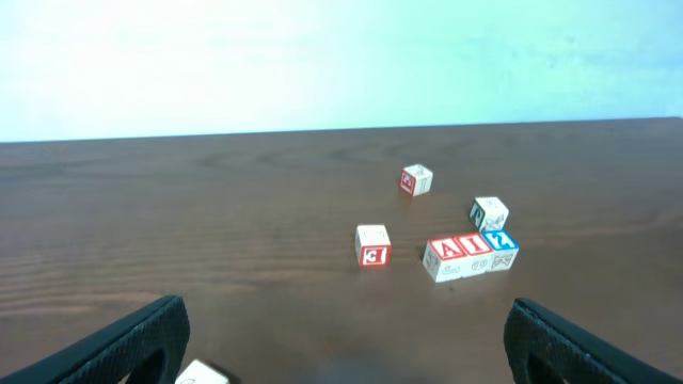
Does the pale cube at <416, 175> fit in 0.96 inches of space side to side? (Y/N)
=> N
Say the depth of the pale cube at <416, 175>. A rough figure will do. Spell it out.
=> eighteen inches
